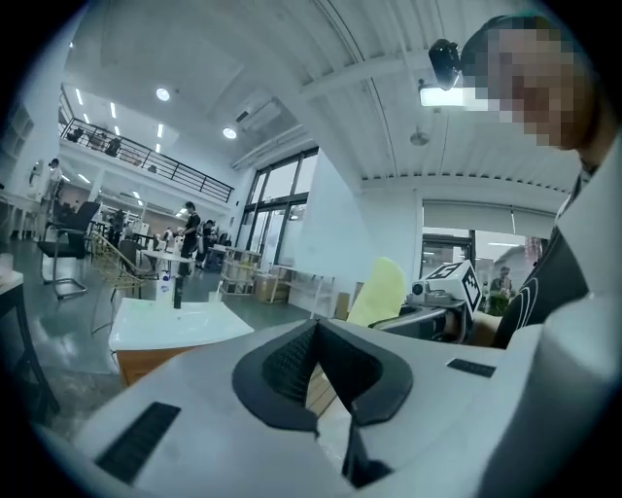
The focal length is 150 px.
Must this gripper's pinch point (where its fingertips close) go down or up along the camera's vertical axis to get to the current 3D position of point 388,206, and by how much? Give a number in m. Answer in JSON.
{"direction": "up", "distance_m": 0.817}

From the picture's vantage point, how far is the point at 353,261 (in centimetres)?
260.2

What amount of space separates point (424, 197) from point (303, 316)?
2.982 m

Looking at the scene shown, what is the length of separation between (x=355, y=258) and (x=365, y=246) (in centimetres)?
28.4

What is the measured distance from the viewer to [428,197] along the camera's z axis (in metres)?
2.187

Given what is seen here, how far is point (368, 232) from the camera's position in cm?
256.3

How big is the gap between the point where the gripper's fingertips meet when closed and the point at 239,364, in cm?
7.3

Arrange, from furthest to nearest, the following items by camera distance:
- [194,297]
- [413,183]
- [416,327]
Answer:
1. [413,183]
2. [194,297]
3. [416,327]

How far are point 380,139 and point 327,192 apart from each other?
5.640 ft

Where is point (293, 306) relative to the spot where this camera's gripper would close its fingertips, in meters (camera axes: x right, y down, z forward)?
(-0.399, 1.067, 2.587)

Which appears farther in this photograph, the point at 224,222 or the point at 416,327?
the point at 224,222

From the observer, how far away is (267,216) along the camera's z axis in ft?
15.415

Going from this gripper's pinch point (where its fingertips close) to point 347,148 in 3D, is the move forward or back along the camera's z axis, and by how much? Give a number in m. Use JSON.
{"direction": "forward", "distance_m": 1.876}

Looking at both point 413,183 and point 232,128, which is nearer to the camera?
point 413,183

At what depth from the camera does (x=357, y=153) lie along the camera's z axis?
204.0 cm

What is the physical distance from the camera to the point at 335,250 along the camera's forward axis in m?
2.832

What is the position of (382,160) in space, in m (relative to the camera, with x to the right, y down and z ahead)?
(1.108, -1.430, 2.065)

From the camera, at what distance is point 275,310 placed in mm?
2309

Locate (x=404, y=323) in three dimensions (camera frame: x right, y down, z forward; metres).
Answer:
(0.096, 0.079, 0.132)

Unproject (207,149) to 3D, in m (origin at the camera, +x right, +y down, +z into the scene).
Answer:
(-4.174, -3.887, 4.341)

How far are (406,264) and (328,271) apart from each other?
139.0cm

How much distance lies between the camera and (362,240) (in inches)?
101.81

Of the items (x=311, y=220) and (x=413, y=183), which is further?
(x=311, y=220)

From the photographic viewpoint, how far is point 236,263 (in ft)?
8.751

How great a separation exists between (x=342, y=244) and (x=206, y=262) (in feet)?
13.205

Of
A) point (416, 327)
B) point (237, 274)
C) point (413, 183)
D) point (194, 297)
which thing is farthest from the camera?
point (237, 274)

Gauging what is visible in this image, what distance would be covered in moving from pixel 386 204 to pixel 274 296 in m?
2.717
